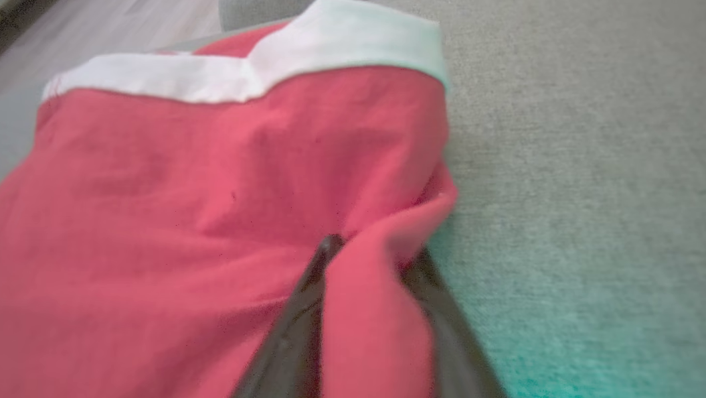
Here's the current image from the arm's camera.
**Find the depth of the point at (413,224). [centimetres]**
Roughly 9.0 centimetres.

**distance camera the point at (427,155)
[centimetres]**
Roughly 9.9 centimetres.

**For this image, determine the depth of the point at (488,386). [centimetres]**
Roughly 5.8 centimetres.

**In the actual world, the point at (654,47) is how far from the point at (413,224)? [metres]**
Roughly 0.136 metres.

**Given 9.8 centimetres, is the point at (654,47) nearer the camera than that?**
No.

